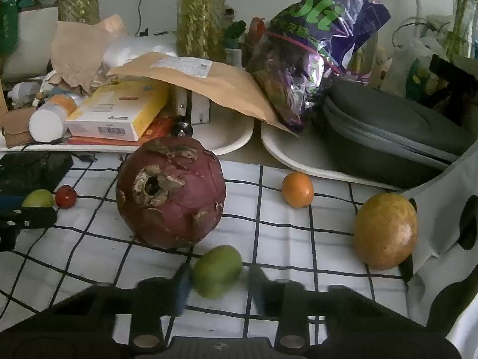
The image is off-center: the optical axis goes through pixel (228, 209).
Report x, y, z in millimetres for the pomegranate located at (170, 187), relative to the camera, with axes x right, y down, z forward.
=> [-27, -12, 134]
